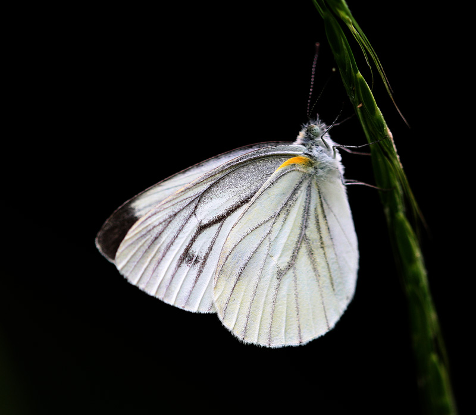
1. From the white butterfly at 247,239, how far is pixel 326,260? (Unit: centimeters)
1.0cm.
2. how far between pixel 135,246 and pixel 347,265
A) 5.0cm
B) 2.5cm
C) 10.2cm
B
3. How far is the white butterfly at 247,239 from me, looking through this camera?
A) 5.4cm
B) 8.8cm
C) 14.1cm
A
4. Estimate the camera's range to pixel 326,260.
A) 2.8cm
B) 5.0cm
B
5. What is the depth value of pixel 135,246?
A) 4.0cm
B) 5.6cm
B
6. Can you tell how far pixel 139,204 is from the camera?
A) 5.8cm
B) 3.1cm
A
